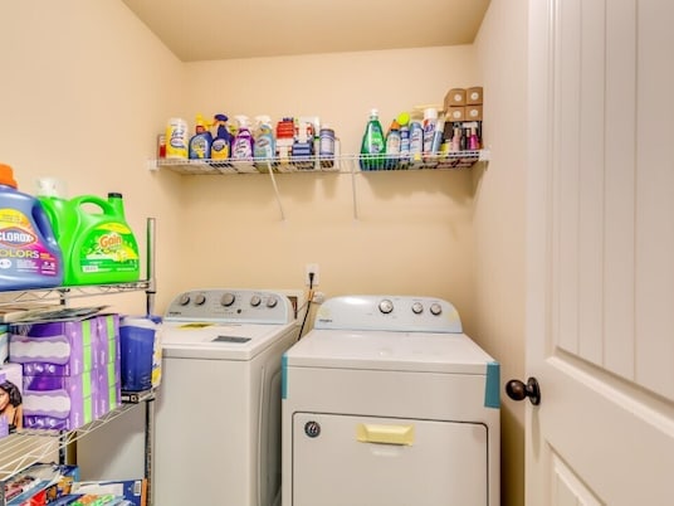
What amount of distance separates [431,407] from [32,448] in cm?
134

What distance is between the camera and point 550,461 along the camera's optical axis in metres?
0.90

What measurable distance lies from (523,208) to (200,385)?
1.26m

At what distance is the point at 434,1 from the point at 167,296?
2015mm

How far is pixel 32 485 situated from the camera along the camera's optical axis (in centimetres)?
104

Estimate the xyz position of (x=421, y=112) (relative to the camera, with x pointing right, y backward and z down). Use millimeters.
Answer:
(449, -2032, -743)

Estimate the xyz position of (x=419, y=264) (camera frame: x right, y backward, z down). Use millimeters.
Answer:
(461, -2151, 67)

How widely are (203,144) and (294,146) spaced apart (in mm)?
482

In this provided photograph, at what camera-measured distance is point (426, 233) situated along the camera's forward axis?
7.05 feet

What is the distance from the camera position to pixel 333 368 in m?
1.32

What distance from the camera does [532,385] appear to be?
0.97 metres

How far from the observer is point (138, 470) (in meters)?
1.34

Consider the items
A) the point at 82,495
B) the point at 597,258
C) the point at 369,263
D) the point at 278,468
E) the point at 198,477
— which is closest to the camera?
the point at 597,258

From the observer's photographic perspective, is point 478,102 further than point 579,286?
Yes

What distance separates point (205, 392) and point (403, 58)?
1.97 m

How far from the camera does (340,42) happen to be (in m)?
2.09

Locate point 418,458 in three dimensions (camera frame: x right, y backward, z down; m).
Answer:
(0.27, -1.26, 0.68)

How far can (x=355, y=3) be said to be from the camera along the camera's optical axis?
1770 mm

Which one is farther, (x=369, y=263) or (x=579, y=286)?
(x=369, y=263)

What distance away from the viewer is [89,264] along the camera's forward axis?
1006 mm

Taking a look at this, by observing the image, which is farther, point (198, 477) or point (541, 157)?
point (198, 477)

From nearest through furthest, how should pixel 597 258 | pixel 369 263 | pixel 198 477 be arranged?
pixel 597 258 < pixel 198 477 < pixel 369 263

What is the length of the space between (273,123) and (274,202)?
1.47 ft
